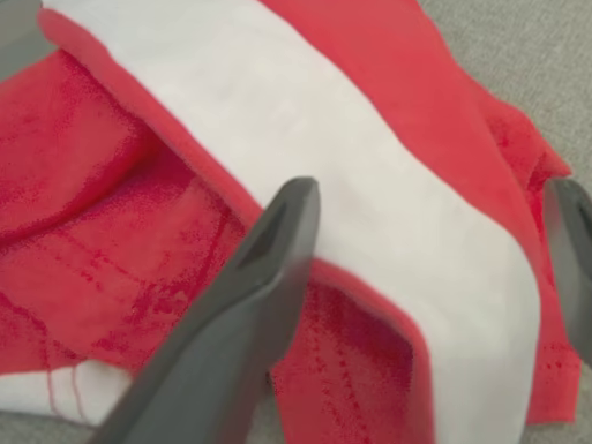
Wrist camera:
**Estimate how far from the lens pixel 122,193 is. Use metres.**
Approx. 0.142 m.

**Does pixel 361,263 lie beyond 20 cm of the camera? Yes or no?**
No.

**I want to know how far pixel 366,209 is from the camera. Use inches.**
Approx. 4.4 in.

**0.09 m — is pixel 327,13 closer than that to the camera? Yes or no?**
No.

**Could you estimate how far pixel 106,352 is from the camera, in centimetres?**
Approx. 12.7 cm.

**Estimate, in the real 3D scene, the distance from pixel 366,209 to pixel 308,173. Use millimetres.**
Approx. 14 mm.

